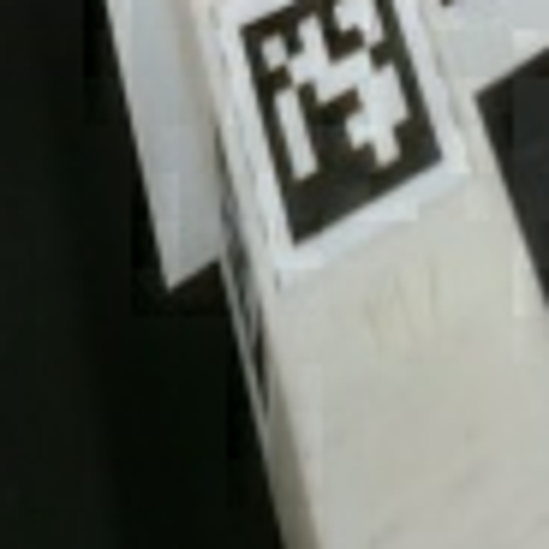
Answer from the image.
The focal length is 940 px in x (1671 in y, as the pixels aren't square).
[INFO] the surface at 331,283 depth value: 109 millimeters
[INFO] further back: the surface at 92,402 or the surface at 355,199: the surface at 92,402
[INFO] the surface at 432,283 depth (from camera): 108 millimeters
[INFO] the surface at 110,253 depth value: 145 millimeters
